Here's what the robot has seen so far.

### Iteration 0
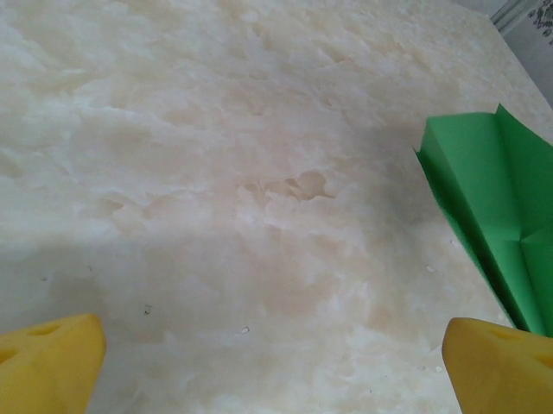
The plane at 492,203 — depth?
21.8 centimetres.

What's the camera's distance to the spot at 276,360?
20.3 centimetres.

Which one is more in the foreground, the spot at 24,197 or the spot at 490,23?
The spot at 24,197.


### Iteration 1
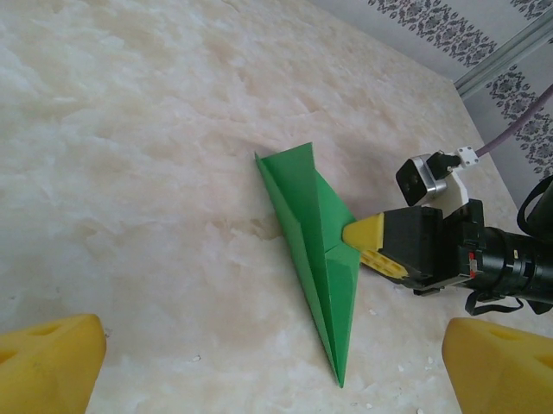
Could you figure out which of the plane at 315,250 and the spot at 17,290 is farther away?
The plane at 315,250.

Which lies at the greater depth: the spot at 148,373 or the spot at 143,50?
The spot at 143,50.

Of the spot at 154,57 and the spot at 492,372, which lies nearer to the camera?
The spot at 492,372.

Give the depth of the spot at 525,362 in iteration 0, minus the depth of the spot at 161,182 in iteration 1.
-19.9 centimetres.

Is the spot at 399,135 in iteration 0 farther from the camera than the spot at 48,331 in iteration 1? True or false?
True.

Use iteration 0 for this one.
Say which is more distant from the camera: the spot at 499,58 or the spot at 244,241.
The spot at 499,58.

